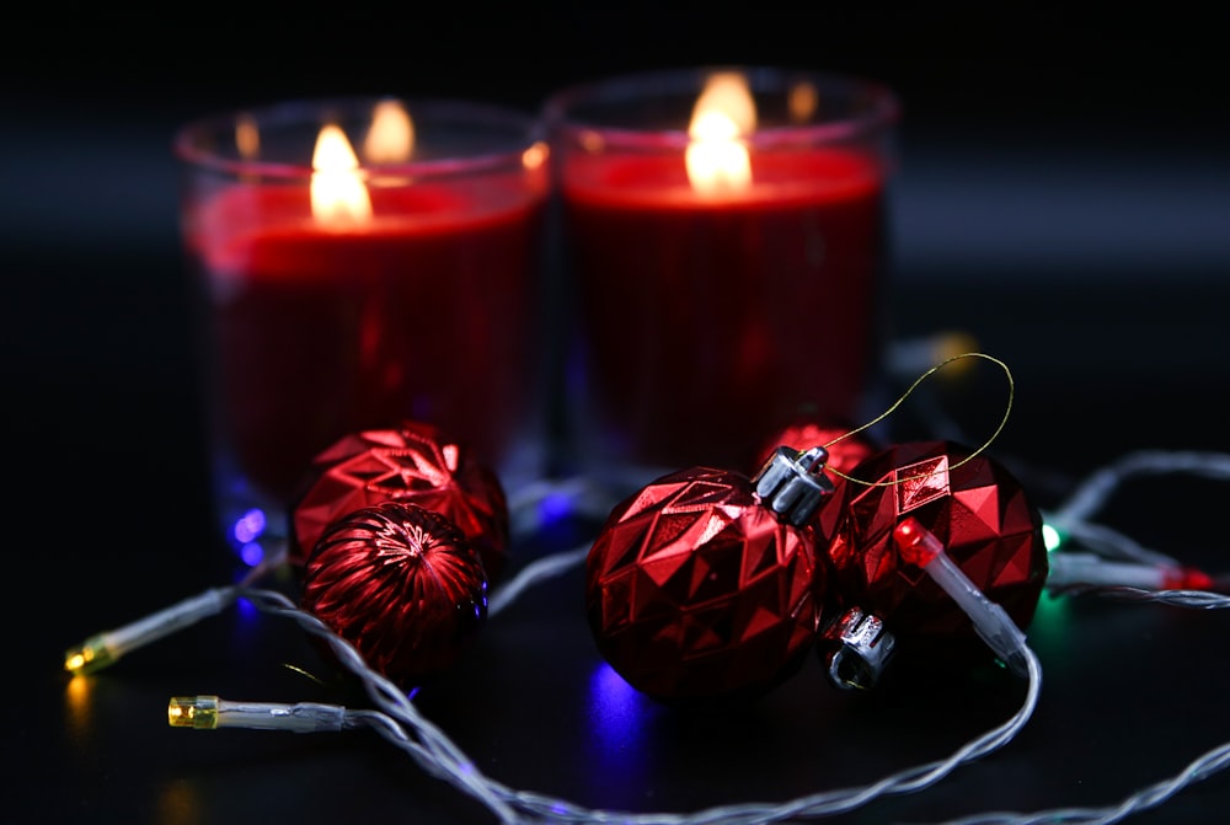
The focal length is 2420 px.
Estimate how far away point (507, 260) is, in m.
0.495
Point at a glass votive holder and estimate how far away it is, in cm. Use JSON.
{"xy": [362, 287], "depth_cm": 47.8}
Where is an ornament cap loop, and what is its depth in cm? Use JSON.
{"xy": [793, 483], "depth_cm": 39.7}
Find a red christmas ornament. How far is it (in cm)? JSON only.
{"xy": [711, 579], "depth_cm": 39.2}
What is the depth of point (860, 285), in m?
0.517
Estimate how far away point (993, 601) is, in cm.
40.6
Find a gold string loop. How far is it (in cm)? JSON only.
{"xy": [905, 395], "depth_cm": 40.4}
